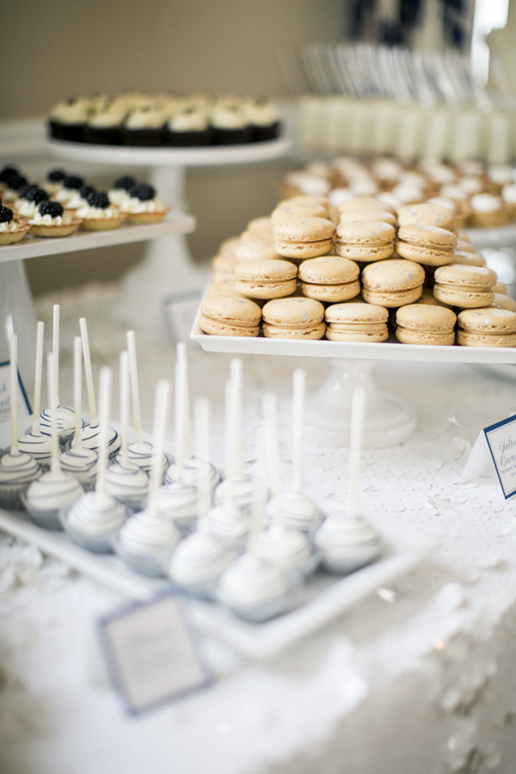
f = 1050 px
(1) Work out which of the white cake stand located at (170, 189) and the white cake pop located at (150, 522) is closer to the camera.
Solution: white cake pop
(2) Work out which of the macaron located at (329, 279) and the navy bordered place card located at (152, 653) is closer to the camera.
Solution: navy bordered place card
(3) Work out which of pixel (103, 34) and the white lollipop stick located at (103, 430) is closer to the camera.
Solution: white lollipop stick located at (103, 430)
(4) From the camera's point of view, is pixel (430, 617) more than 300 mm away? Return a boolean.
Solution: true
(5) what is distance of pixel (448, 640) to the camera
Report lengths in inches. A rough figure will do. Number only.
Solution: 25
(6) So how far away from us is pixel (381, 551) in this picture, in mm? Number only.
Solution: 658
